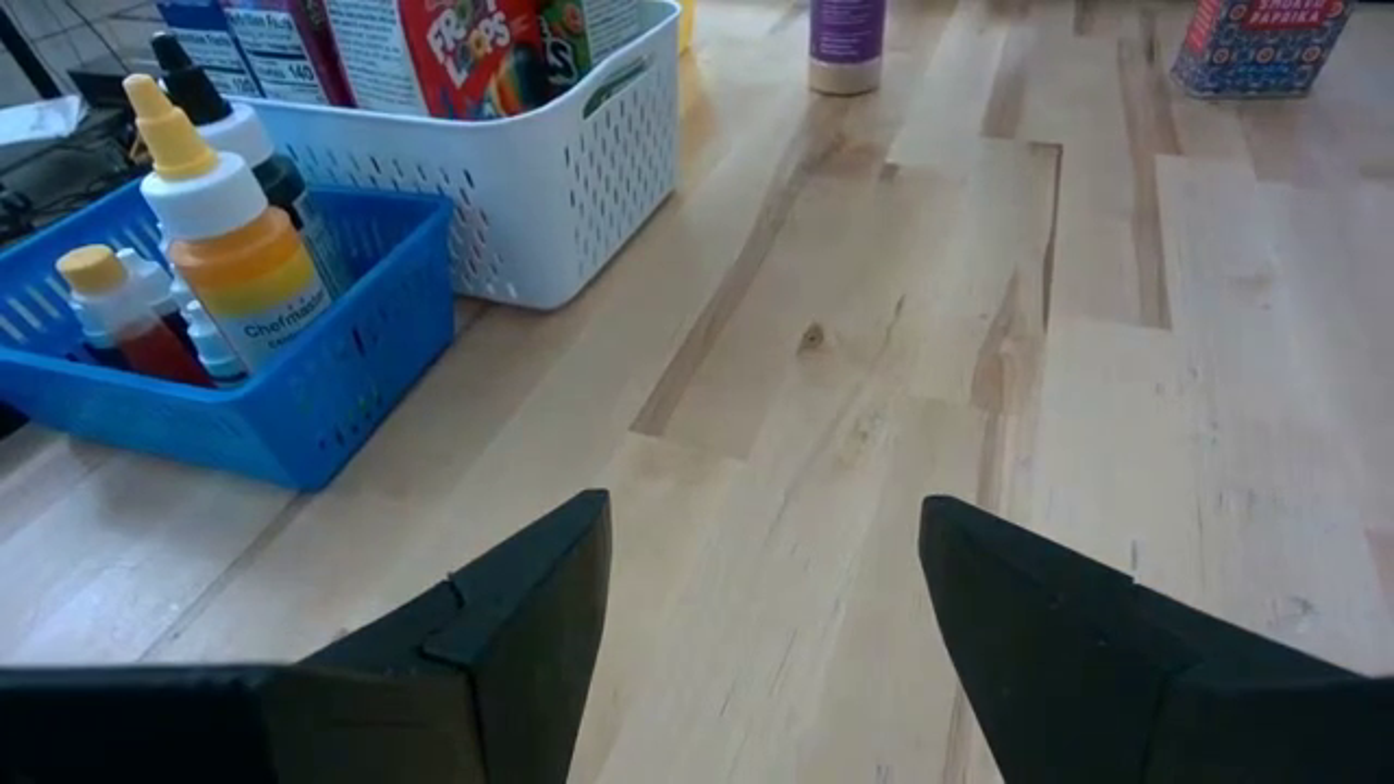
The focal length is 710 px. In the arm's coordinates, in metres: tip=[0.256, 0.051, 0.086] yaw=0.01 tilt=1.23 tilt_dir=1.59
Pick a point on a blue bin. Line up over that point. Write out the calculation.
Blue bin: at (277, 432)
Going straight down, the gripper lands at: (760, 764)
Offset right in the picture ≈ -0.139 m
Offset up in the picture ≈ 0.081 m
Picture right, in the arm's axes = (cos(yaw), sin(yaw)) = (cos(0.01), sin(0.01)) = (1.000, 0.010)
Picture up, in the arm's axes = (-sin(yaw), cos(yaw)) = (-0.010, 1.000)
Move = offset right · picture right + offset up · picture up = -0.139 · (1.000, 0.010) + 0.081 · (-0.010, 1.000) = (-0.140, 0.080) m
Target = tip + move = (0.256, 0.051) + (-0.140, 0.080) = (0.116, 0.131) m
Length of the move = √((-0.140)² + 0.080²) = 0.161 m
Lined up already (within 0.02 m)? 0.161 ≥ 0.02, so no
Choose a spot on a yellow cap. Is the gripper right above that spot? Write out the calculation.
Yellow cap: at (186, 160)
Going straight down, the gripper lands at: (760, 764)
Offset right in the picture ≈ -0.152 m
Offset up in the picture ≈ 0.117 m
Picture right, in the arm's axes = (cos(yaw), sin(yaw)) = (cos(0.01), sin(0.01)) = (1.000, 0.010)
Picture up, in the arm's axes = (-sin(yaw), cos(yaw)) = (-0.010, 1.000)
Move = offset right · picture right + offset up · picture up = -0.152 · (1.000, 0.010) + 0.117 · (-0.010, 1.000) = (-0.153, 0.115) m
Target = tip + move = (0.256, 0.051) + (-0.153, 0.115) = (0.103, 0.166) m
Length of the move = √((-0.153)² + 0.115²) = 0.191 m
Lined up (within 0.02 m)? 0.191 ≥ 0.02, so no
